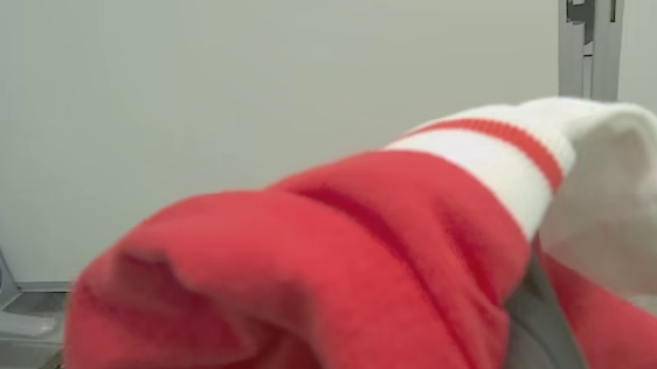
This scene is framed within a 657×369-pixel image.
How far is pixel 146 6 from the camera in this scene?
35.24 inches

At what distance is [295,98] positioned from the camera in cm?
89.0

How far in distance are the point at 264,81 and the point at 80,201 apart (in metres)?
0.421

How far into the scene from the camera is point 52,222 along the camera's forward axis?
111.5 cm

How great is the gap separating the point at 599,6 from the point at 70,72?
79.5 centimetres

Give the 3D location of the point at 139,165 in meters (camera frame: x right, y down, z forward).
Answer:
(-0.301, -0.030, 1.015)

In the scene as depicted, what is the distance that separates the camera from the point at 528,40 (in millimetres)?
759

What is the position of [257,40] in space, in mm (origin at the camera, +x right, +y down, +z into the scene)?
(-96, -209, 870)

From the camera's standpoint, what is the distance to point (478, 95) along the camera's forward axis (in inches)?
31.84

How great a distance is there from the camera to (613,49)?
0.726m

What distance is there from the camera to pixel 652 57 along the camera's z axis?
2.338ft

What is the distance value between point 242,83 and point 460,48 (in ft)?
1.089

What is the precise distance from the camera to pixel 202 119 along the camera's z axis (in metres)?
0.948

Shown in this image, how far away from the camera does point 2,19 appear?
38.10 inches

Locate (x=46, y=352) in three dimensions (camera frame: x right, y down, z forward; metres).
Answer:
(-0.461, 0.281, 1.033)
